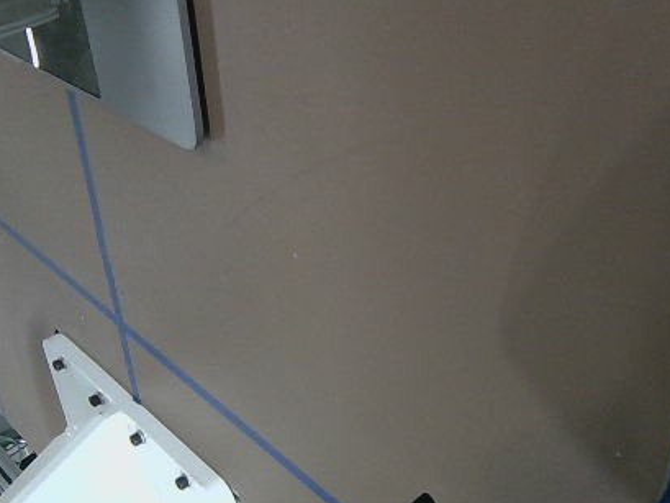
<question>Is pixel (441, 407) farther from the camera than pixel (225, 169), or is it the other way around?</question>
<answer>pixel (225, 169)</answer>
